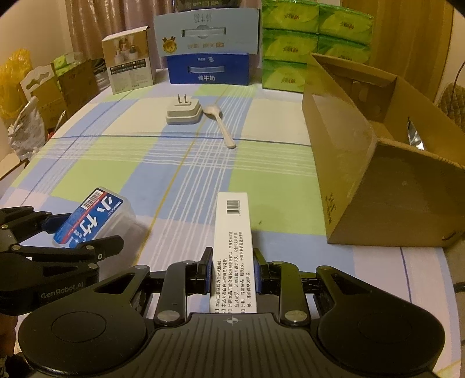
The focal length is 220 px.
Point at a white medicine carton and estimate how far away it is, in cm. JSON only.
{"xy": [232, 233], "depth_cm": 13.7}
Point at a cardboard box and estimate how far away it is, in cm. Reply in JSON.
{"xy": [343, 151], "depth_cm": 18.3}
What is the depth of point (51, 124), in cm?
87.6
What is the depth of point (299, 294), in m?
0.069
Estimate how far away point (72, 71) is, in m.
0.829
